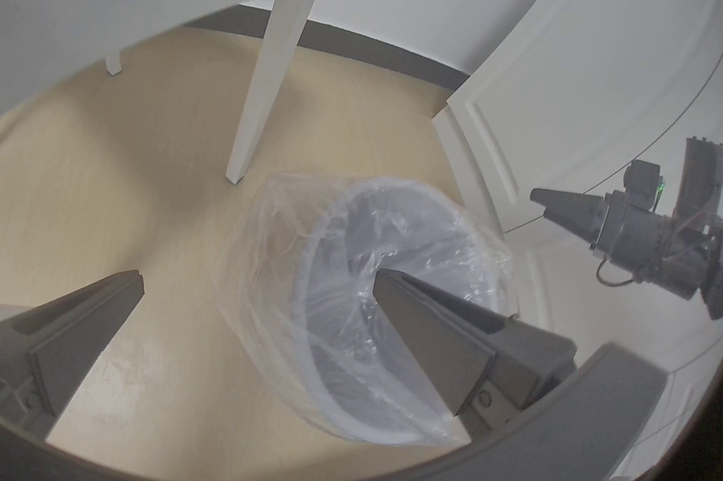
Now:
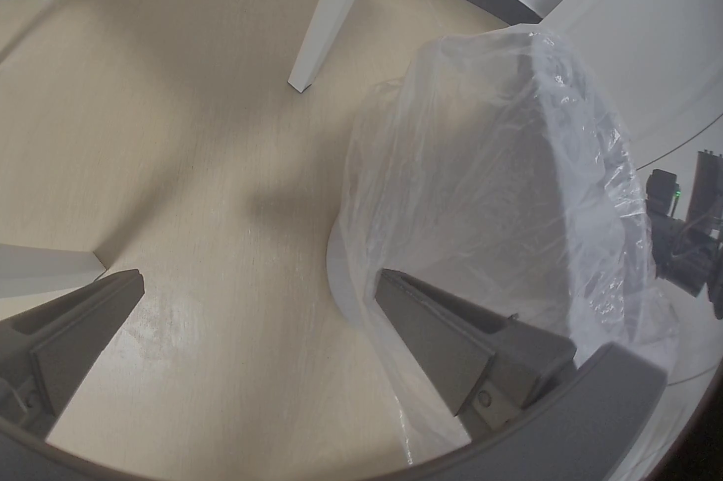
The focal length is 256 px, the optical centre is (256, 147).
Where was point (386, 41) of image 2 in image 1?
[311, 129]
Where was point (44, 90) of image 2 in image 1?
[36, 180]
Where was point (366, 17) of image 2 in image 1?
[295, 109]
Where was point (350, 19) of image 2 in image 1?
[281, 112]
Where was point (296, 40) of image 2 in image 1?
[234, 138]
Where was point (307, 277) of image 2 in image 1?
[240, 323]
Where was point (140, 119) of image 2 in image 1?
[114, 209]
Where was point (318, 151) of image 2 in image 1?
[247, 230]
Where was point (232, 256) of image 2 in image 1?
[184, 309]
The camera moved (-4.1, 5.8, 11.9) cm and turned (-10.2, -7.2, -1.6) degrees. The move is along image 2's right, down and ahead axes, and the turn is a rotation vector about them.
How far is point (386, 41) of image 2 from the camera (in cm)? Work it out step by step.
In image 1: (311, 129)
Lens distortion: too large to triangulate
Estimated depth ≈ 41.1 cm
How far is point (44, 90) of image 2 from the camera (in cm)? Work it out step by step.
In image 1: (36, 180)
Lens distortion: too large to triangulate
Estimated depth ≈ 28.9 cm
